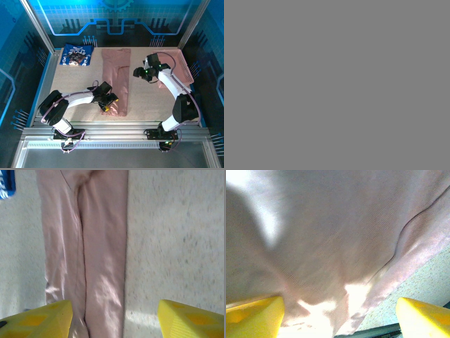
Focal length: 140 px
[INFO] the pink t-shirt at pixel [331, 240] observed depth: 0.087 m.
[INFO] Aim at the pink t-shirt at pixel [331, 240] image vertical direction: Up.
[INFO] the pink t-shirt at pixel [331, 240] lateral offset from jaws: 0.006 m to the left.
